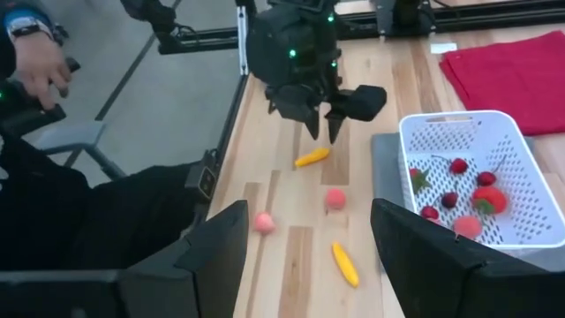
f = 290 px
Give the vertical distance between the gripper's pointing direction and the pink toy fruit near [263, 225] in the hand-mounted camera view.
A: 0.186 m up
B: 0.186 m down

B

How far forward of the tool tip is the pink toy fruit near [263, 225], along the tool axis?
A: 0.576 m
B: 0.271 m

B

How much further along its pointing direction must the tool tip go to reach the level of the small red stemmed fruit near [485, 177]?
A: 0.173 m
B: 0.281 m

B

Tell me whether the pink toy fruit near [263, 225] is left or right of the end effector.
A: right
B: left

B

On which side, left or right, of the fingers is the small red stemmed fruit near [485, 177]?
A: right
B: left

A

